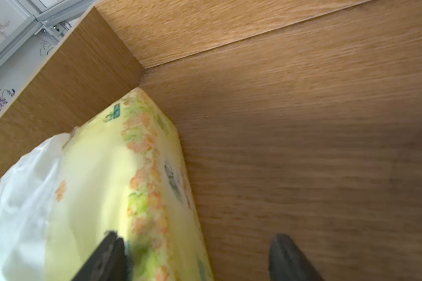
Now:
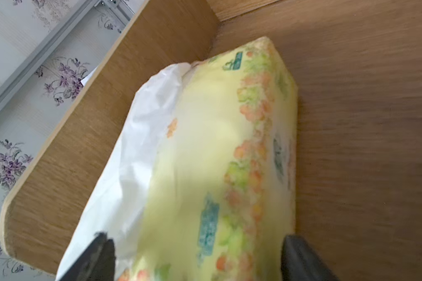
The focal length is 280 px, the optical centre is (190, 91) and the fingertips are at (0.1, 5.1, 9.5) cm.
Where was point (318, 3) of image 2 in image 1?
[229, 62]
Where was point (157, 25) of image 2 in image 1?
[62, 82]
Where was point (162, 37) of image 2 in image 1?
[68, 95]
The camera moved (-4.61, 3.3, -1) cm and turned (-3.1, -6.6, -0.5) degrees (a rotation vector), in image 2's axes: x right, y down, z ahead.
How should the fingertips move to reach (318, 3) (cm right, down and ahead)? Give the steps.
Same point in image 1: (229, 62)
Lens distortion: small
With the camera's turn undone = (229, 62) rotated by (3.1, 6.6, 0.5) degrees = (263, 46)
Shift in x = 263 − 318 = -55 px
Pixels from centre = 263 − 190 = 73 px
Depth = (focal length × move right − pixels from centre × move ahead) ÷ shift = (280 × (-4.61) − 73 × (-1)) ÷ (-55) = (-1290.8 − (-73)) ÷ (-55) = -1217.8 ÷ (-55) = 22.1 cm
Right of the camera ≈ 10.1 cm
Down from the camera ≈ -6.5 cm
From the fingertips = (right, down, depth) − fingertips = (10.1, -6.5, 22.1) − (0.1, 5.1, 9.5) = (10.0, -11.6, 12.6) cm
Between the fingers? no
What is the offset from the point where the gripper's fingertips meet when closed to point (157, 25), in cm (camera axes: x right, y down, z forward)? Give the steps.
Same point in image 1: (62, 82)
Lens distortion: small
With the camera's turn undone = (62, 82) rotated by (3.1, 6.6, 0.5) degrees = (99, 67)
Shift in x = 99 − 157 = -58 px
Pixels from centre = 99 − 190 = -91 px
Depth = (focal length × move right − pixels from centre × move ahead) ÷ shift = (280 × (-4.61) − (-91) × (-1)) ÷ (-58) = (-1290.8 − 91) ÷ (-58) = -1381.8 ÷ (-58) = 23.8 cm
Right of the camera ≈ -2.8 cm
Down from the camera ≈ -5.3 cm
From the fingertips = (right, down, depth) − fingertips = (-2.8, -5.3, 23.8) − (0.1, 5.1, 9.5) = (-2.9, -10.4, 14.3) cm
Between the fingers? no
